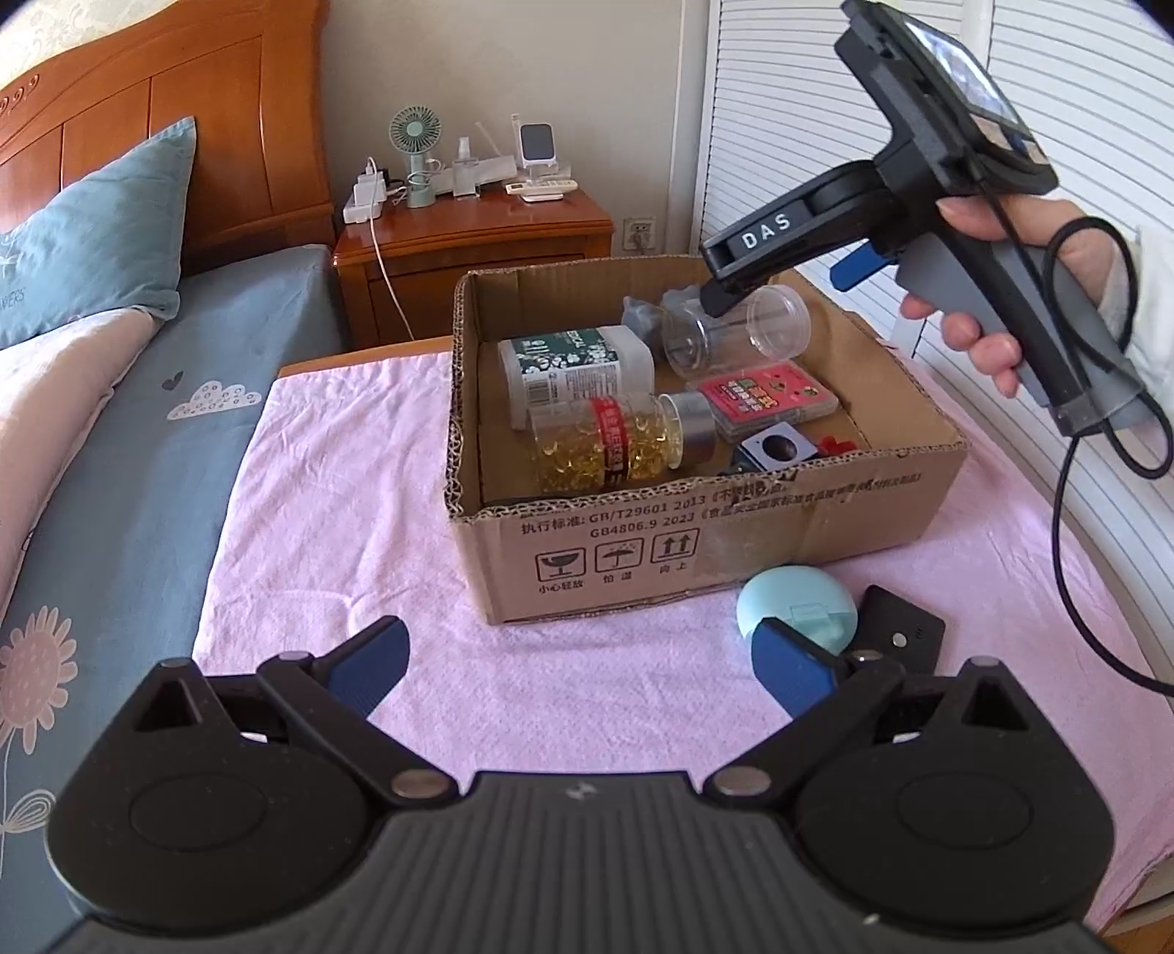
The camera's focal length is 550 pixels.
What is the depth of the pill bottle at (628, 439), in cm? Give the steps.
Actual span ~ 9.1 cm
Edge pixels: (532, 454), (714, 427)
Span in pixels = sqrt((714 - 532)**2 + (454 - 427)**2) = 184 px
Distance = focal length * actual span / span in pixels = 550 * 9.1 / 184 = 27.2 cm
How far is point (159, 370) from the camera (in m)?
0.570
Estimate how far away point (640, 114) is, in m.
1.043
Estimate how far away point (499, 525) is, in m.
0.195
